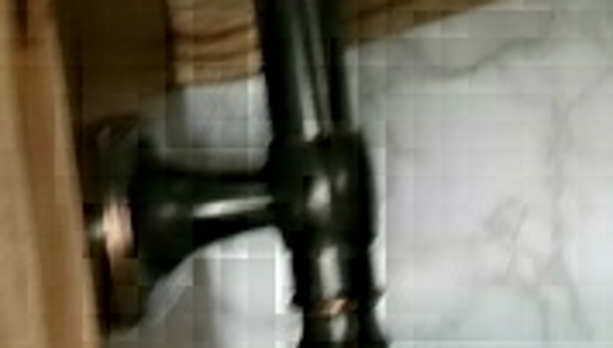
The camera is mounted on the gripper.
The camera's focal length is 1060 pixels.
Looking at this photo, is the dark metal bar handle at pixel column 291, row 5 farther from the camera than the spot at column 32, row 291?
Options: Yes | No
No
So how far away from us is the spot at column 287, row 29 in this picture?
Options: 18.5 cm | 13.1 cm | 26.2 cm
26.2 cm
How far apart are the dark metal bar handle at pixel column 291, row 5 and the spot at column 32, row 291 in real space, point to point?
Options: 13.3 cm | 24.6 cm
13.3 cm
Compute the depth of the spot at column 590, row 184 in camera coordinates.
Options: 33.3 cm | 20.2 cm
33.3 cm
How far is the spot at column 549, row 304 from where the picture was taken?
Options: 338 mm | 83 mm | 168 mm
338 mm
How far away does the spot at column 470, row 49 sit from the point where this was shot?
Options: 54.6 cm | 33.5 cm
33.5 cm
